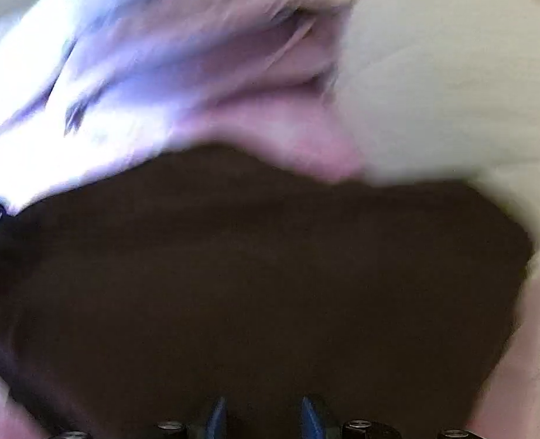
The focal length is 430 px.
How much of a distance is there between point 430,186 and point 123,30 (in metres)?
0.532

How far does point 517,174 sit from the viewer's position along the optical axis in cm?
29.2

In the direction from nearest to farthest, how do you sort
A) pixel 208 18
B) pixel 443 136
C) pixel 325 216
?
1. pixel 325 216
2. pixel 443 136
3. pixel 208 18

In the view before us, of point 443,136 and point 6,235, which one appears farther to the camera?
point 443,136

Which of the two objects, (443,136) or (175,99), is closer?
(443,136)

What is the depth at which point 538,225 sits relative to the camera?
0.268 meters

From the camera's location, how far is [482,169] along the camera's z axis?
0.316 m

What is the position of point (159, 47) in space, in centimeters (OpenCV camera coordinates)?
(-15.4, -25.5, 59.7)

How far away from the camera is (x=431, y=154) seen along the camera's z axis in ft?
1.206

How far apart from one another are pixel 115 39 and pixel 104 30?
30 mm

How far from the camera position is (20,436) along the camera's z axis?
0.338m

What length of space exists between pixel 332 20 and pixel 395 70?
228mm

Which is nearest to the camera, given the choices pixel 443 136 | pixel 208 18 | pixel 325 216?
pixel 325 216

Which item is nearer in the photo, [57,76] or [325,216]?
[325,216]

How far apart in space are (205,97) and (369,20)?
271mm

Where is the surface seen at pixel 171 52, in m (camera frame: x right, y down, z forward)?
(-0.138, -0.249, 0.608)

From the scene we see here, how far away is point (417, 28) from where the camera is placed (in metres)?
0.441

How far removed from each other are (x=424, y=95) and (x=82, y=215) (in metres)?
0.320

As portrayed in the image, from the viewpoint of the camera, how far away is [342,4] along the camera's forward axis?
0.592m

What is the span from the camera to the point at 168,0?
59.4 cm

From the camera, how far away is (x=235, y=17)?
59.2cm

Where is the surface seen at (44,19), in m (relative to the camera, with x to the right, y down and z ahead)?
(-0.368, -0.360, 0.629)

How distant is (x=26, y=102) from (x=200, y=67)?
30.2 centimetres
